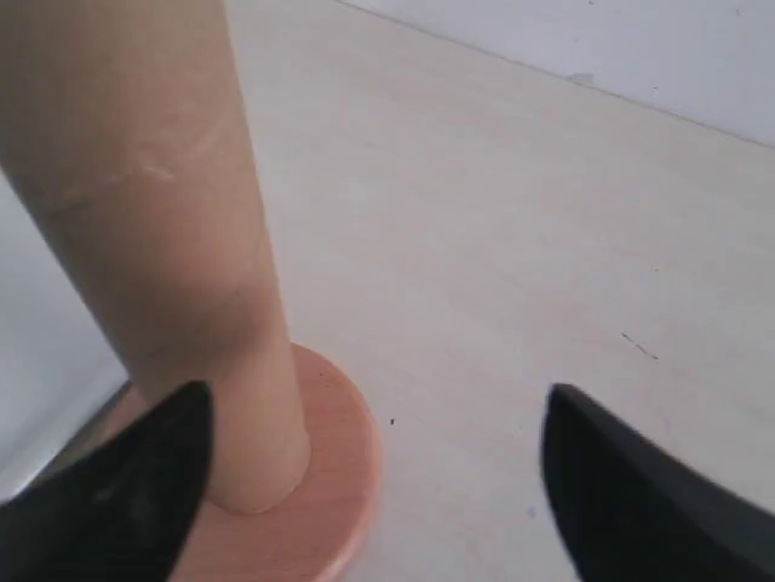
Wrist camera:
> By how much, and which way, is the cardboard tube seen at x=127, y=154 off to the side of the gripper, in cm?
The lateral offset of the cardboard tube seen at x=127, y=154 from the gripper fingertips is 4.5 centimeters to the left.
> How much farther forward along the tool axis is the cardboard tube seen at x=127, y=154 than the fingertips, in cm?
Measured along the approach axis, the fingertips are short of the cardboard tube seen at x=127, y=154 by 0.6 centimeters.
> Would you say the end effector should go up or down, in its camera view, to point directly at the cardboard tube seen at x=127, y=154?
In the camera picture, the vertical way to aim at the cardboard tube seen at x=127, y=154 is up.
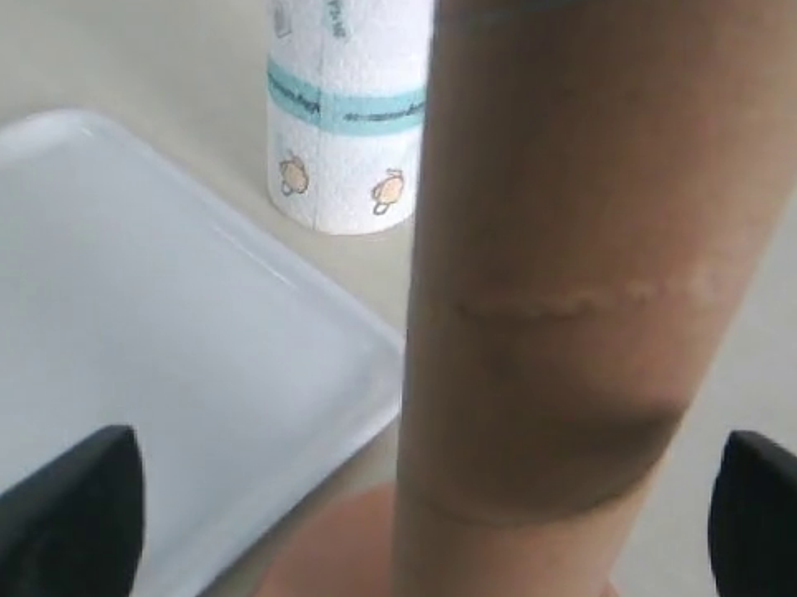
> By how much, and which way, is the tray seen at x=91, y=293 off to the side of the gripper, in cm?
The lateral offset of the tray seen at x=91, y=293 from the gripper fingertips is 14.8 centimeters to the left.
> How much farther forward along the tool axis is the tray seen at x=91, y=293 than the fingertips, in cm?
Measured along the approach axis, the fingertips are short of the tray seen at x=91, y=293 by 23.0 centimeters.
> Would you say the end effector should go up or down, in its camera view, to point directly at the cardboard tube seen at x=644, y=66?
In the camera picture, the vertical way to aim at the cardboard tube seen at x=644, y=66 is up.
